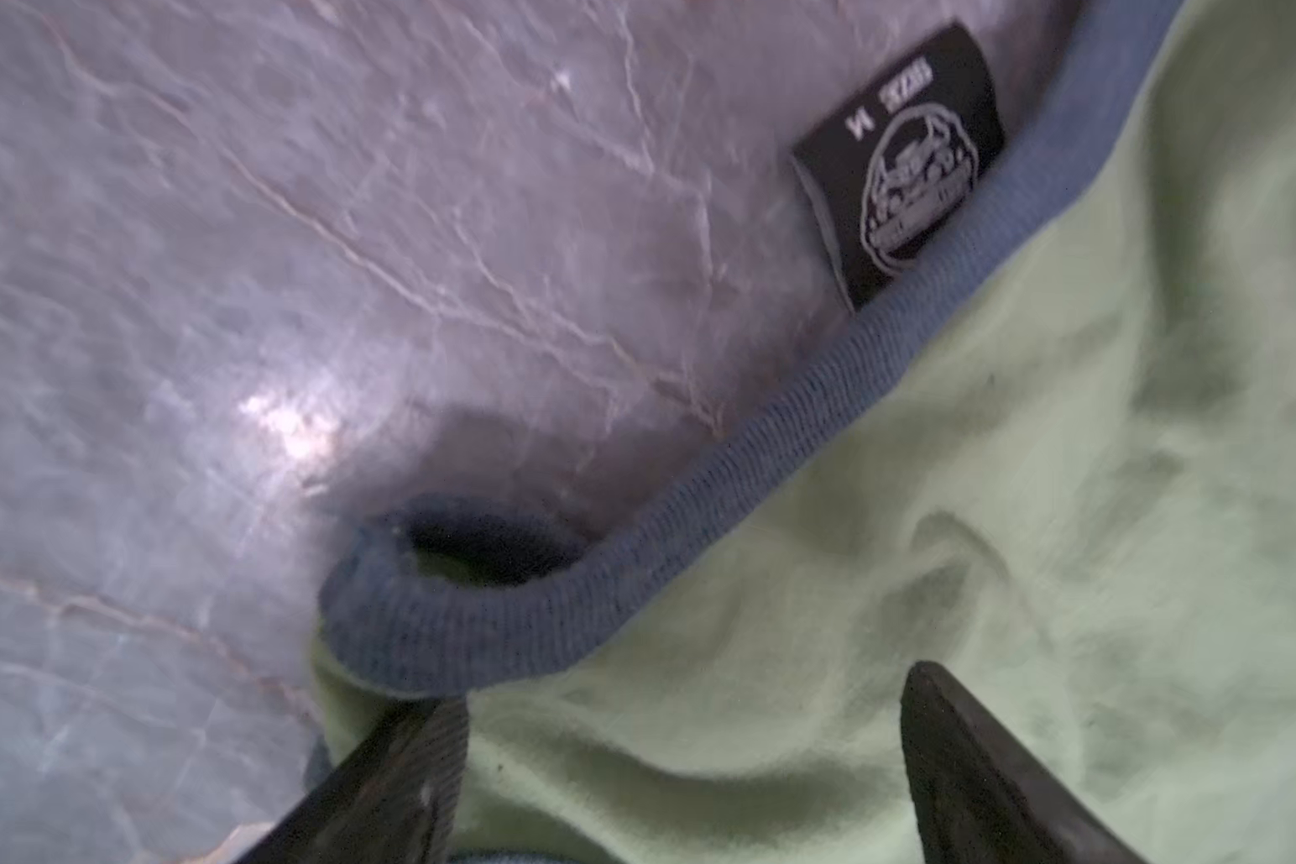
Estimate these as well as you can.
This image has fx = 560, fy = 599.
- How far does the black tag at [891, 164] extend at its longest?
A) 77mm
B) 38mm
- B
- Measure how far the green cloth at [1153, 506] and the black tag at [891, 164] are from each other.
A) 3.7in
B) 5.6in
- A
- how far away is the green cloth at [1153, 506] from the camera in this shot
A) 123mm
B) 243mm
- A
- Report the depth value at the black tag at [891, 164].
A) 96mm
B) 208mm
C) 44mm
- A
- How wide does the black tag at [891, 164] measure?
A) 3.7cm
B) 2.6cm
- B
